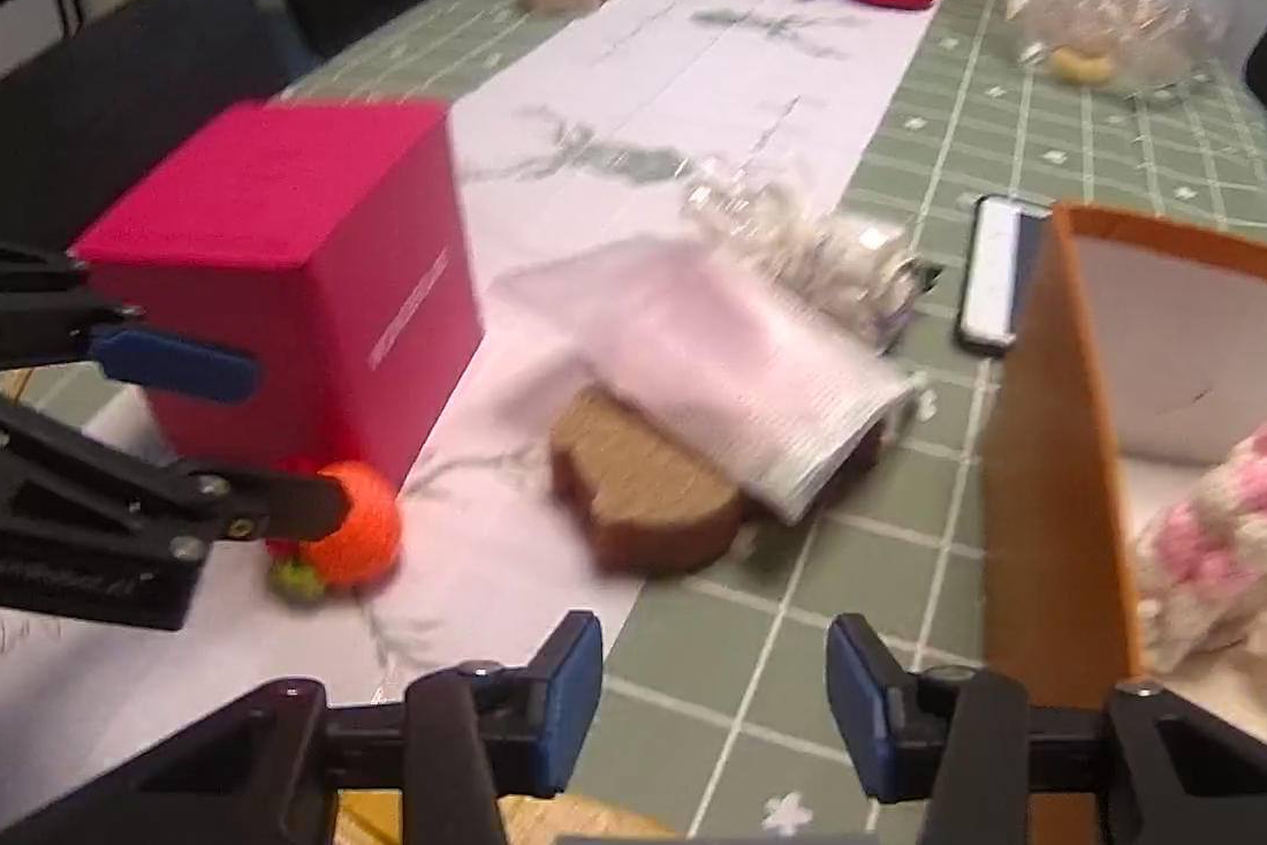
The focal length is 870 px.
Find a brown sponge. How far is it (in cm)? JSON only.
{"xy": [657, 512], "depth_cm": 28.9}
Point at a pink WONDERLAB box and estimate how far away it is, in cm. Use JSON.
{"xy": [298, 235], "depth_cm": 25.2}
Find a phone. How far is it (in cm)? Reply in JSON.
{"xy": [1008, 231], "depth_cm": 46.0}
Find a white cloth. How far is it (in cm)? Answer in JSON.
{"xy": [714, 59], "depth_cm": 64.7}
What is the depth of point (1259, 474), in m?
0.214
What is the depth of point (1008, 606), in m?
0.262
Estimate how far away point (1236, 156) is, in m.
0.576
